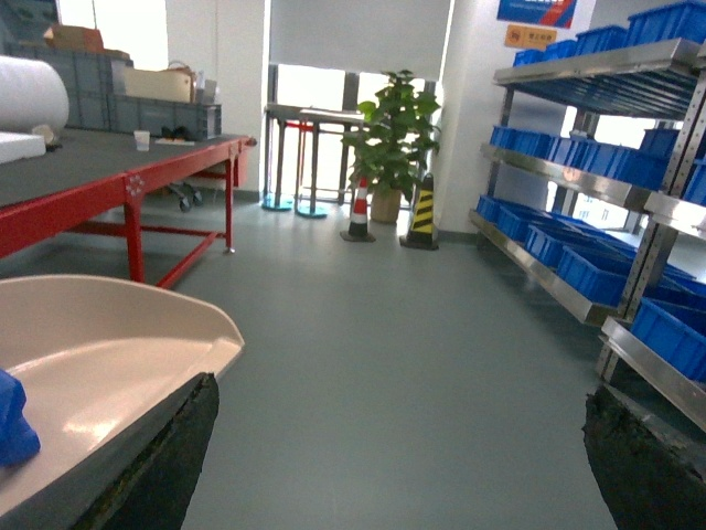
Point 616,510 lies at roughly 113 mm from the camera.
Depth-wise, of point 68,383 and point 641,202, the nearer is point 68,383.
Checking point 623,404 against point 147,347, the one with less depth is point 623,404.
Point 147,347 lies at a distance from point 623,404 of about 331 mm.
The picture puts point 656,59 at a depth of 1781 mm.
